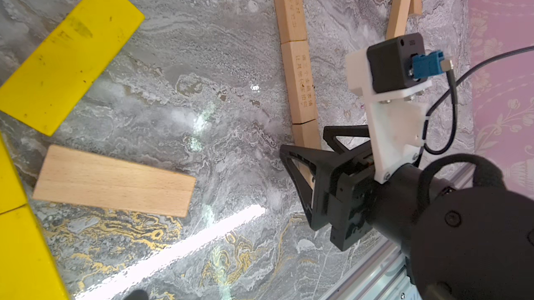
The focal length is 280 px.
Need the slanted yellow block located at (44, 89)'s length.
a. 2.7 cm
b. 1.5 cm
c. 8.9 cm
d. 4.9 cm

c

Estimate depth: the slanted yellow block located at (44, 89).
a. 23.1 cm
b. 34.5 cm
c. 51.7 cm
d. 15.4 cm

d

